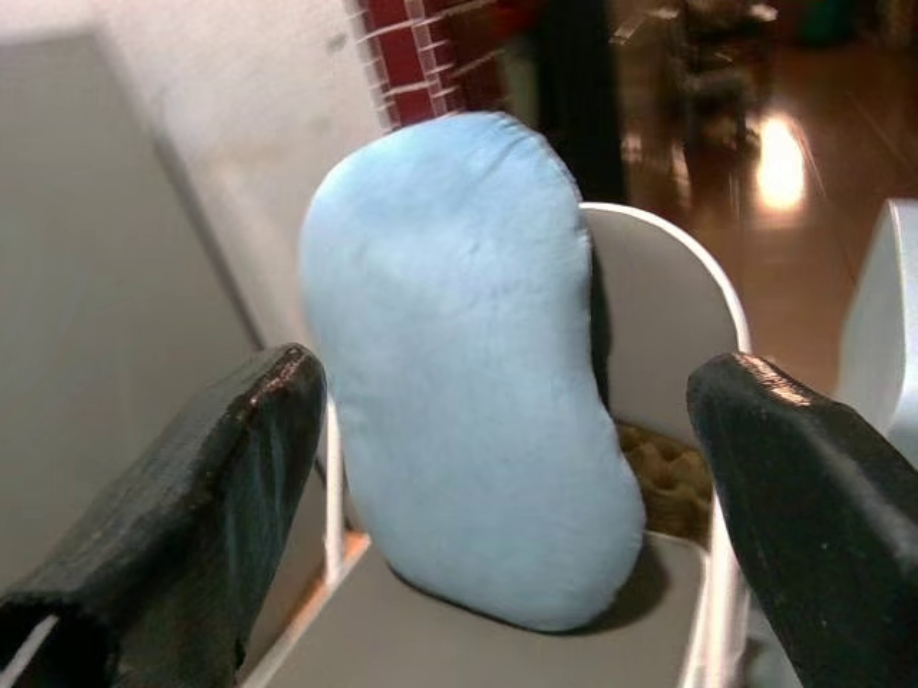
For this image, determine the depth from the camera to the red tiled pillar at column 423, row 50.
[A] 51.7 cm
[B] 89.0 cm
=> [A]
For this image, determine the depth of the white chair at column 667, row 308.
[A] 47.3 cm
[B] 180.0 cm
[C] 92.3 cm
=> [A]
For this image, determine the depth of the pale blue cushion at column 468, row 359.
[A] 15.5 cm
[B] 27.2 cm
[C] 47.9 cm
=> [C]
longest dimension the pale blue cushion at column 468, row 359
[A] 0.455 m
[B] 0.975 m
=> [A]
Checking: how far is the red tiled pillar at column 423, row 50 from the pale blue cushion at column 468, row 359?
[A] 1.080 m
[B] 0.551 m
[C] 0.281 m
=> [C]
